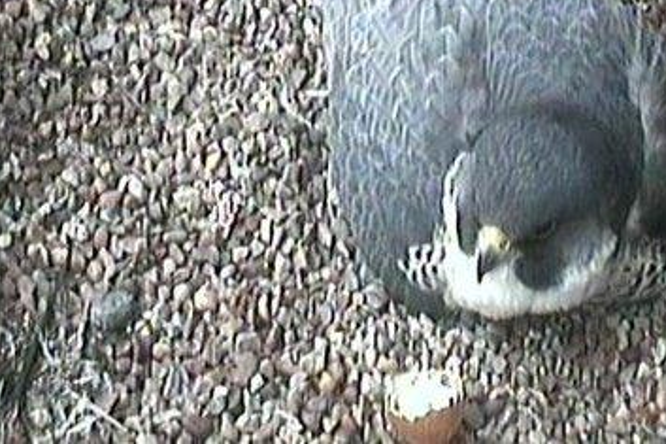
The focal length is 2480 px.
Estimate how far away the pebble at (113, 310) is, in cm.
140.3
